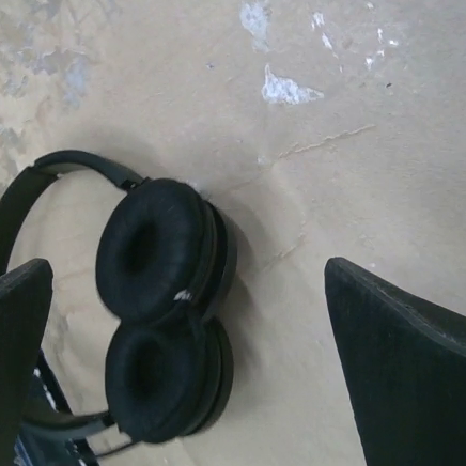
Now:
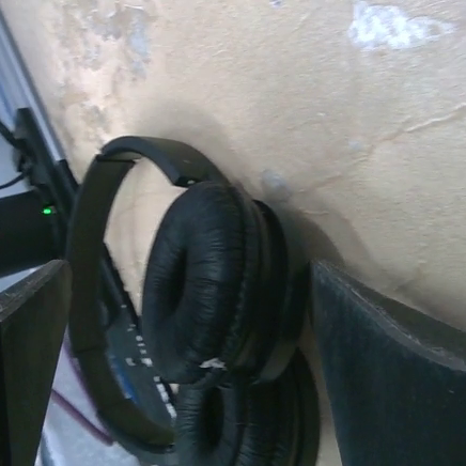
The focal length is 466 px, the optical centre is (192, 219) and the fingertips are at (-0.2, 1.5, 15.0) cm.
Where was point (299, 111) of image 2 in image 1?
[221, 138]
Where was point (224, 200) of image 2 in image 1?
[184, 189]
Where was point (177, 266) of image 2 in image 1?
[133, 243]
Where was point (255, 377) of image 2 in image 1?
[202, 314]
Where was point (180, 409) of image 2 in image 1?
[115, 368]
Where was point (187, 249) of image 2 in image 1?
[150, 227]
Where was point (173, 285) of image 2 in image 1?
[130, 256]
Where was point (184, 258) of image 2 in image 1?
[145, 234]
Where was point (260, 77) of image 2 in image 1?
[191, 114]
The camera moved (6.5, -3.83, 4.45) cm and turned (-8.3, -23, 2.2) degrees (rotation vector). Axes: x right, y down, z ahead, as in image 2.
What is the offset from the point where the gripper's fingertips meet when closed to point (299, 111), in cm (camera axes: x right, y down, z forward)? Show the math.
In image 1: (221, 138)
Lens distortion: small
Without the rotation = (221, 138) rotated by (8.3, 23, -2.2) degrees = (425, 46)
Disparity in x = 425 - 299 = 126 px
Pixels from centre = 425 - 192 = 233 px
Depth = (focal length * move right - pixels from centre * move ahead) / disparity = (466 * 6.5 - 233 * 4.45) / 126 = (3029 - 1036.85) / 126 = 1992.15 / 126 = 15.8 cm
Right of the camera = (x - centre x) * depth / focal length = (299 - 192) * 15.8 / 466 = 3.6 cm
Down from the camera = (y - centre y) * depth / focal length = (111 - 219) * 15.8 / 466 = -3.7 cm
Offset = (right, down, depth) - fingertips = (3.6, -3.7, 15.8) - (-0.2, 1.5, 15.0) = (3.8, -5.2, 0.8) cm
Between the fingers? no
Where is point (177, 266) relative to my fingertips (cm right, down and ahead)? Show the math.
In image 1: (133, 243)
Lens distortion: small
Without the rotation = (133, 243) rotated by (8.3, 23, -2.2) degrees = (324, 173)
Disparity in x = 324 - 177 = 147 px
Pixels from centre = 324 - 192 = 132 px
Depth = (focal length * move right - pixels from centre * move ahead) / disparity = (466 * 6.5 - 132 * 4.45) / 147 = (3029 - 587.4) / 147 = 2441.6 / 147 = 16.6 cm
Right of the camera = (x - centre x) * depth / focal length = (177 - 192) * 16.6 / 466 = -0.5 cm
Down from the camera = (y - centre y) * depth / focal length = (266 - 219) * 16.6 / 466 = 1.7 cm
Offset = (right, down, depth) - fingertips = (-0.5, 1.7, 16.6) - (-0.2, 1.5, 15.0) = (-0.3, 0.2, 1.6) cm
Between the fingers? maybe
